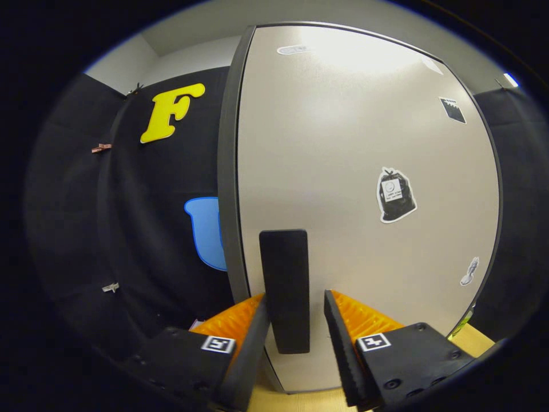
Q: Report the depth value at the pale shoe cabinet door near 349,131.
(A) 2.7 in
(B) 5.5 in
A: B
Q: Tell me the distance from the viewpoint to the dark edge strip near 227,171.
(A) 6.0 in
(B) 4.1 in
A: A
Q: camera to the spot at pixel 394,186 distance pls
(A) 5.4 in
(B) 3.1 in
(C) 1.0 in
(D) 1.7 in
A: A
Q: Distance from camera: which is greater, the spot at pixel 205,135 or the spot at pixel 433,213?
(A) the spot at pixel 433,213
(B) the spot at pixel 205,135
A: B
